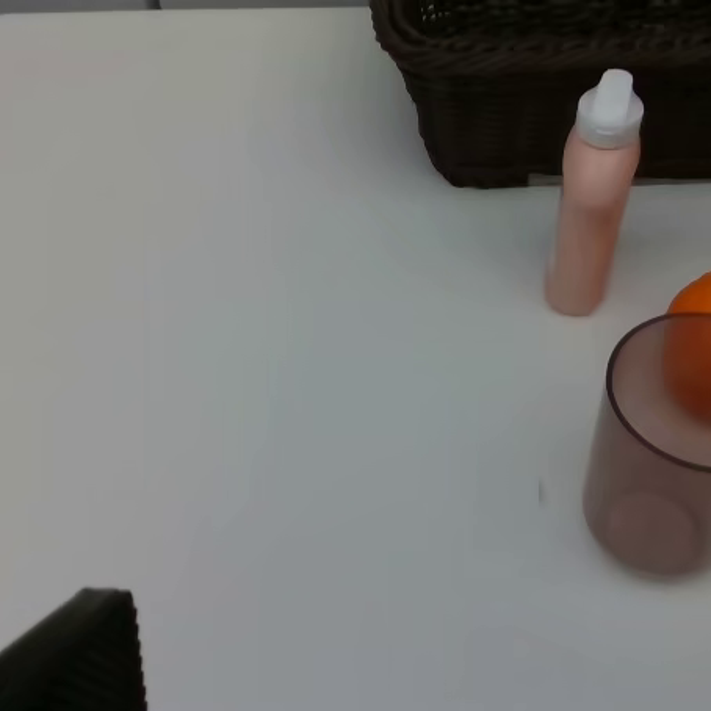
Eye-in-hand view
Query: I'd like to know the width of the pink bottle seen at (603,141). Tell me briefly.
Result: Roughly 1.1 inches.
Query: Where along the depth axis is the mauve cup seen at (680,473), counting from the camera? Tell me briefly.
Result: Looks like 12.6 inches.
